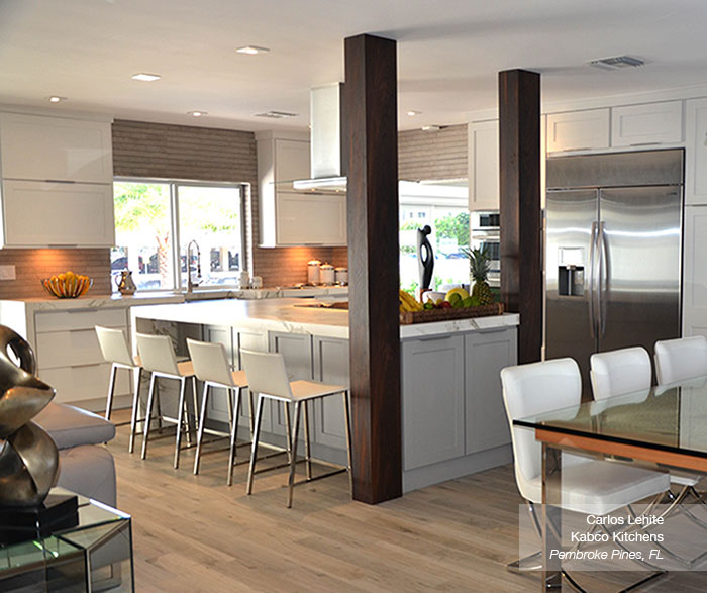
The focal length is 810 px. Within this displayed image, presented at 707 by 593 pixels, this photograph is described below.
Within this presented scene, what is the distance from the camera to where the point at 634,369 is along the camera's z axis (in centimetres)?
385

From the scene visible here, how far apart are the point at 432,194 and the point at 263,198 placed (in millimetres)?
2514

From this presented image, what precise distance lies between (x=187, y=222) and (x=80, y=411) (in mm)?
4626

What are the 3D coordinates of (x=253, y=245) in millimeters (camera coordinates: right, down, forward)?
(-1098, -552, 8883)

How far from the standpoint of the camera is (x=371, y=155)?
449cm

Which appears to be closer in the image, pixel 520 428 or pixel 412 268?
pixel 520 428

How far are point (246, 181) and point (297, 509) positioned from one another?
5.04m

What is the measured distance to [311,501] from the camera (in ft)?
15.1

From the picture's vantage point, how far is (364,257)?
451cm

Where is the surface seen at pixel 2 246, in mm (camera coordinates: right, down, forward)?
(-2927, -413, 6781)

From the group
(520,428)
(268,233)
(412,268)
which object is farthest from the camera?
(412,268)

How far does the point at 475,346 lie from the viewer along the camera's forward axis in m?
5.10

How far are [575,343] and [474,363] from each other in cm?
219

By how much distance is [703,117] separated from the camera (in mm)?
6301

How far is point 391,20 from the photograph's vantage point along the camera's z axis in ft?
13.8

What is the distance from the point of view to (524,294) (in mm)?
5500

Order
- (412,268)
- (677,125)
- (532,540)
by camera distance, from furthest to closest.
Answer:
1. (412,268)
2. (677,125)
3. (532,540)

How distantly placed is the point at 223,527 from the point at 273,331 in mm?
1588

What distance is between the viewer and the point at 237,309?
5992 millimetres

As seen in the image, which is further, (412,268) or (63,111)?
(412,268)

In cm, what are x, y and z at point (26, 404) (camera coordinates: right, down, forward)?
(-106, 35, 264)

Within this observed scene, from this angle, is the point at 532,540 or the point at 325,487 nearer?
the point at 532,540

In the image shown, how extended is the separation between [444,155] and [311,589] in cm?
588
